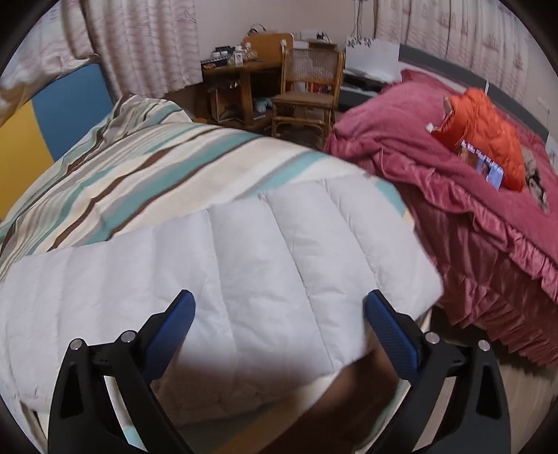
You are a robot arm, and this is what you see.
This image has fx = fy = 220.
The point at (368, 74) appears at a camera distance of 153.8 cm.
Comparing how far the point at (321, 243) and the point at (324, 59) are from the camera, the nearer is the point at (321, 243).
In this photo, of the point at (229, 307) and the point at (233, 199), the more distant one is the point at (233, 199).
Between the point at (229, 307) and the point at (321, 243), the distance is 7.6 cm.
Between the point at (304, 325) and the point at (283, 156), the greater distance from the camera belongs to the point at (283, 156).
